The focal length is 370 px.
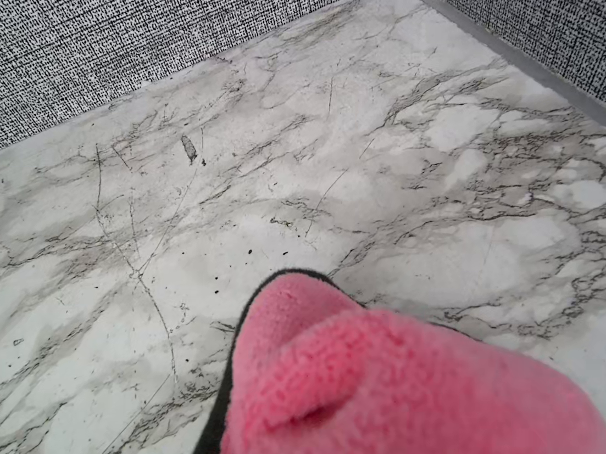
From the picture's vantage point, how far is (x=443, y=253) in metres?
0.238

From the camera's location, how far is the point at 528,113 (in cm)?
29.5

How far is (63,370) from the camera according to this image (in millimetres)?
247

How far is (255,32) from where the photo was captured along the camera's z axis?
18.04 inches

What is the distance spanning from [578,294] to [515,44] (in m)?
0.322

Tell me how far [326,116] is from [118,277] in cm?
22.2

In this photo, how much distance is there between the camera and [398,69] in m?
0.364

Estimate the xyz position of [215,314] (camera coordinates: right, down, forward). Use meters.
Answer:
(-0.061, 0.056, 0.247)

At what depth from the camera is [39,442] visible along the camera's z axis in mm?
220

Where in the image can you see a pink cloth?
(401, 433)

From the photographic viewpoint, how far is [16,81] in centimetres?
42.2

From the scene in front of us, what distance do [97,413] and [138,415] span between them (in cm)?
3.0

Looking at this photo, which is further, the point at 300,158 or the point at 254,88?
the point at 254,88

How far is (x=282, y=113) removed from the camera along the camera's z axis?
36.5 cm

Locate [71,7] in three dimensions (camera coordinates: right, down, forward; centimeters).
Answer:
(-25.0, -21.9, 39.3)

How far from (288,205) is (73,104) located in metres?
0.345

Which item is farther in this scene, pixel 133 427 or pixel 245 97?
pixel 245 97

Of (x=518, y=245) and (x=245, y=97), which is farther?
(x=245, y=97)
